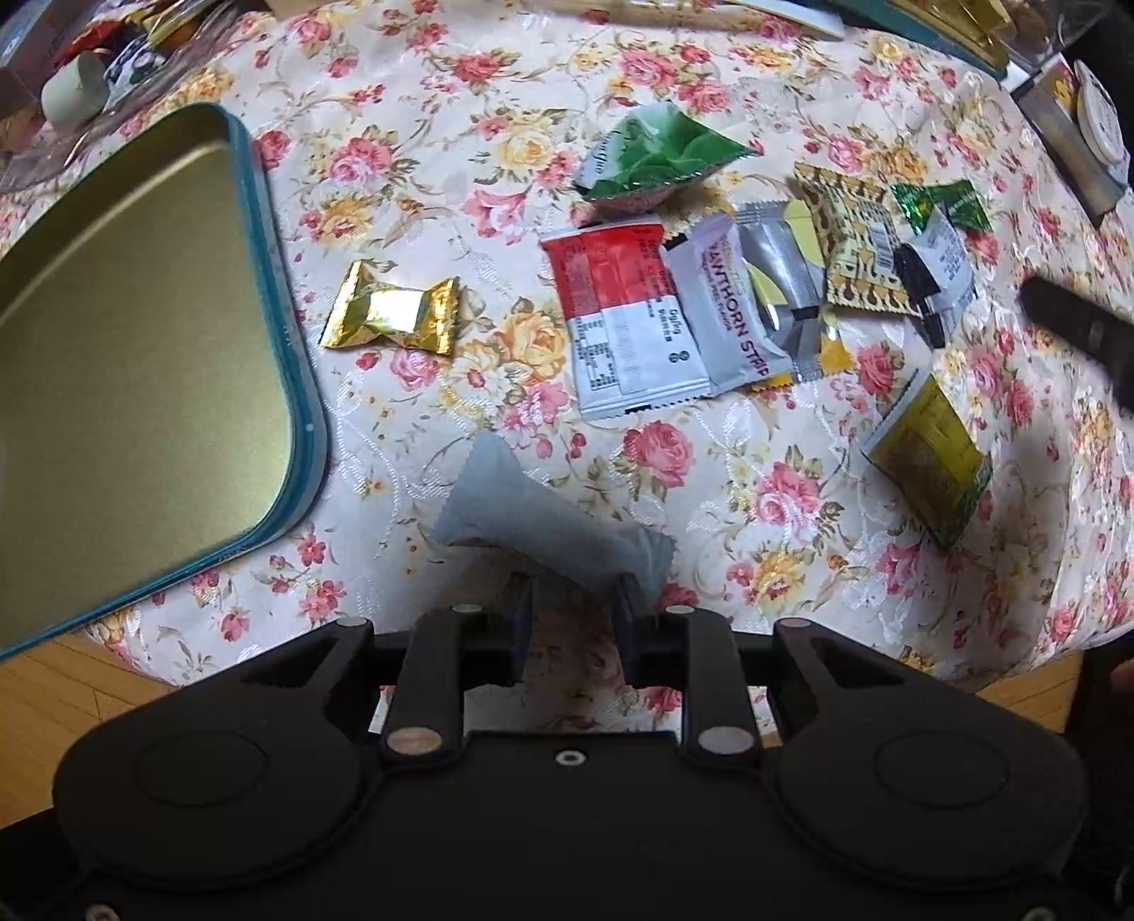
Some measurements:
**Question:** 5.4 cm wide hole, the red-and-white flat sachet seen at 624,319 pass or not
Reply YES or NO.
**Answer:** YES.

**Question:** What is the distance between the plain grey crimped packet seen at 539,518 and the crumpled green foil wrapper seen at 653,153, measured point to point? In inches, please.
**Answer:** 5.5 in.

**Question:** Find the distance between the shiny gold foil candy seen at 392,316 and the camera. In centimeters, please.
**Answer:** 17.5 cm.

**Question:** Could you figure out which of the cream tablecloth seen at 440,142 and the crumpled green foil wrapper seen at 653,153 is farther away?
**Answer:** The cream tablecloth.

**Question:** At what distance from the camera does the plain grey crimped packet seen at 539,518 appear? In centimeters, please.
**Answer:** 18.3 cm.

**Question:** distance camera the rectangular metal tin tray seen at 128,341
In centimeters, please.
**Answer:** 17.9 cm.

